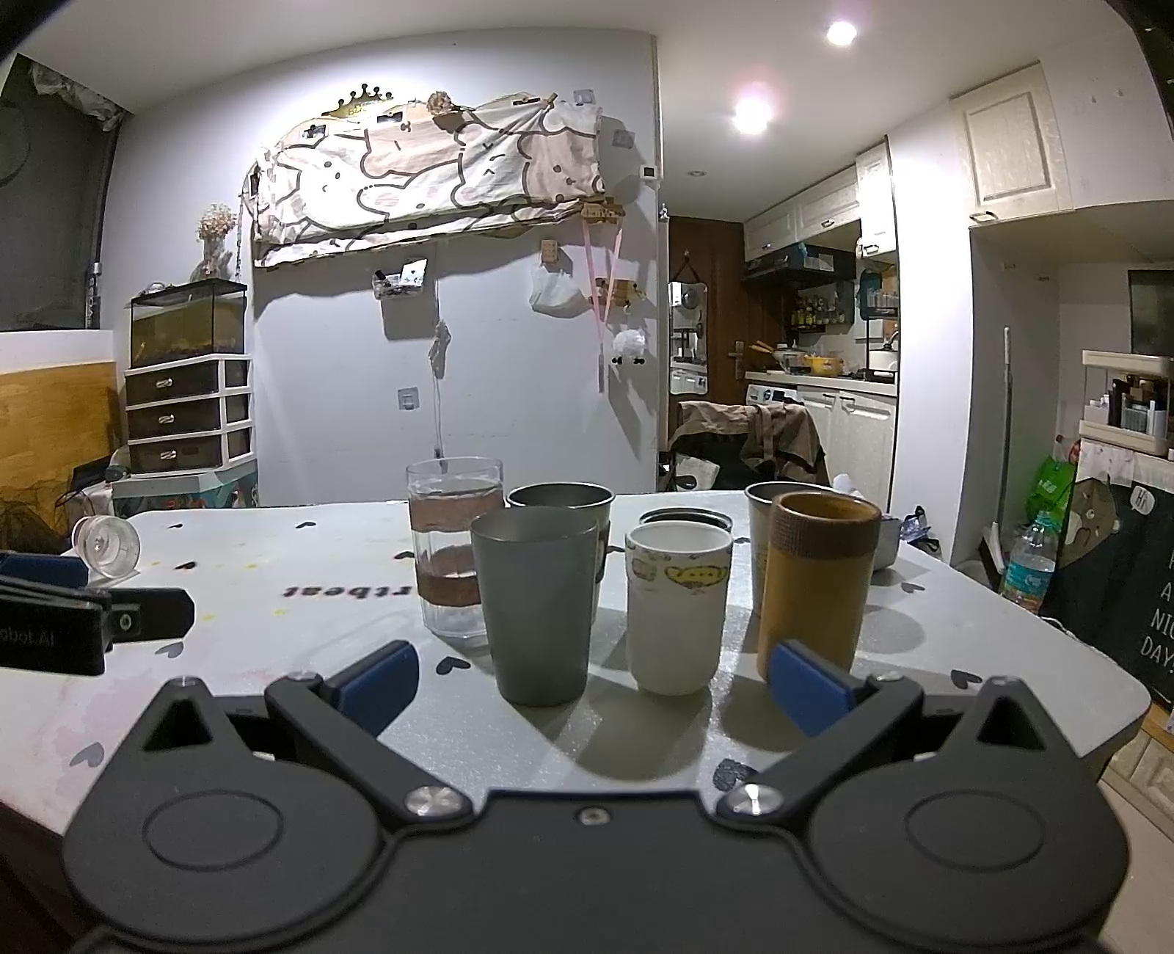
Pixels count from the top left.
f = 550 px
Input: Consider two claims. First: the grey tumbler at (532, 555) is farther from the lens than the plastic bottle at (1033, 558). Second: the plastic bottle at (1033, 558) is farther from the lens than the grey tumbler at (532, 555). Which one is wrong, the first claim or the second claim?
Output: the first claim
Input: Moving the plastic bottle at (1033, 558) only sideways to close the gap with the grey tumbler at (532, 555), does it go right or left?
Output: left
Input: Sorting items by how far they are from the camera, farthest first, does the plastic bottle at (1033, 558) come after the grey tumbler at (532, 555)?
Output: no
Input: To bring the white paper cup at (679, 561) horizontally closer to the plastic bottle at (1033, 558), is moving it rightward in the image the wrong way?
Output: no
